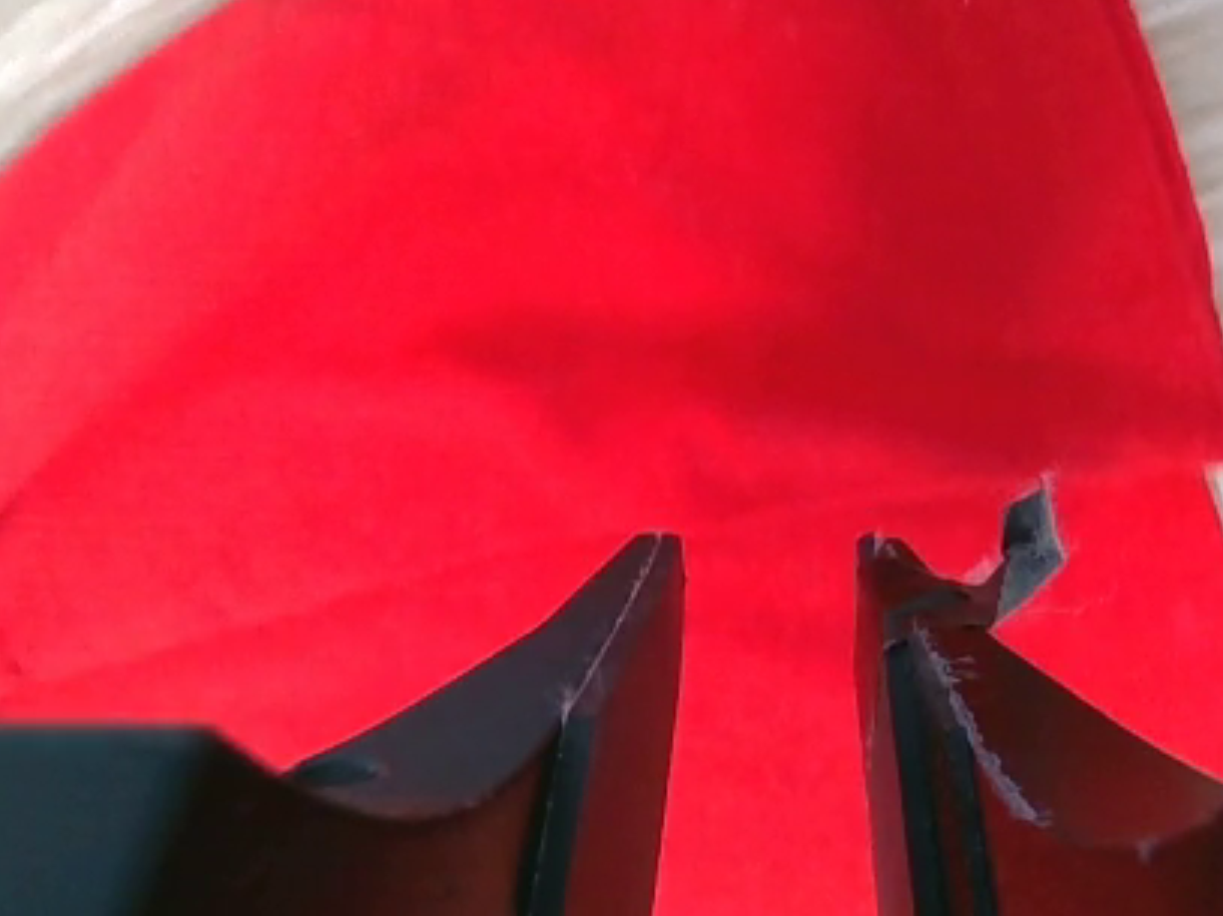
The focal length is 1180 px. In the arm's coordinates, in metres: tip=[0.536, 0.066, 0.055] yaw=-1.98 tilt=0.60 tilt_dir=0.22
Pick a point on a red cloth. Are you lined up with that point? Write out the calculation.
Red cloth: at (698, 175)
Going straight down, the gripper lands at: (854, 452)
Offset right in the picture ≈ -0.025 m
Offset up in the picture ≈ 0.039 m
Picture right, in the arm's axes = (cos(yaw), sin(yaw)) = (cos(-1.98), sin(-1.98)) = (-0.398, -0.917)
Picture up, in the arm's axes = (-sin(yaw), cos(yaw)) = (0.917, -0.398)
Move = offset right × picture right + offset up × picture up = -0.025 × (-0.398, -0.917) + 0.039 × (0.917, -0.398) = (0.046, 0.007) m
Goal = tip + move = (0.536, 0.066) + (0.046, 0.007) = (0.582, 0.073) m
Distance to move = √(0.046² + 0.007²) = 0.047 m
Lined up (within 0.02 m)? 0.047 ≥ 0.02, so no
